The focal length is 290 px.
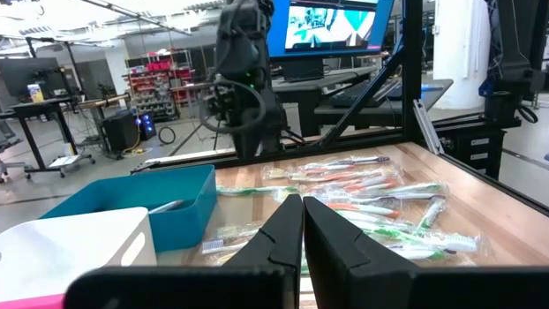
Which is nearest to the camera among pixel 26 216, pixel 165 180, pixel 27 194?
pixel 165 180

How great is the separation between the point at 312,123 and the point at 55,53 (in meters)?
4.87

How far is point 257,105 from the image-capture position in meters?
0.48

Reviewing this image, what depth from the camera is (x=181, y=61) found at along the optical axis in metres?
4.93

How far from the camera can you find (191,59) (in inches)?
194.09

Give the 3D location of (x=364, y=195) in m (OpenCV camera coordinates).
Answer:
(0.151, 0.069, 0.477)

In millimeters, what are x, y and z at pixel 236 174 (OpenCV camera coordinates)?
(-84, 45, 642)

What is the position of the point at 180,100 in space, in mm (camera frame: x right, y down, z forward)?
(-1641, -947, 4998)

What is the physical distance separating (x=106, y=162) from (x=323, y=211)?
163.42 inches

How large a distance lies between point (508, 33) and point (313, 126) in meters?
0.88

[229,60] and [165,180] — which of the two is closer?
[229,60]

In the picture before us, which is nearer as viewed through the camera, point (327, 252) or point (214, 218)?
point (327, 252)

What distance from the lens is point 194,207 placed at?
0.41 metres

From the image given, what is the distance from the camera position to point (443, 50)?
13.450 feet

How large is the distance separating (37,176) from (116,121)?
45.93 inches

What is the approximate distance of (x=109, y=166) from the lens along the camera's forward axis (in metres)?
3.47

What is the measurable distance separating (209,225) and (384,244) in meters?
0.26

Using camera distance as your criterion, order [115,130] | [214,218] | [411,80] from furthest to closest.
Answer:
1. [115,130]
2. [411,80]
3. [214,218]

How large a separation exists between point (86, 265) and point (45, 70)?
425.9cm

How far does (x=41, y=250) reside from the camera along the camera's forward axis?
0.39 meters

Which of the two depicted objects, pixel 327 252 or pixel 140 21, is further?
pixel 140 21

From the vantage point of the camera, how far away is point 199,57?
16.244 feet

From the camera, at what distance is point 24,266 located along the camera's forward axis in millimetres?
378
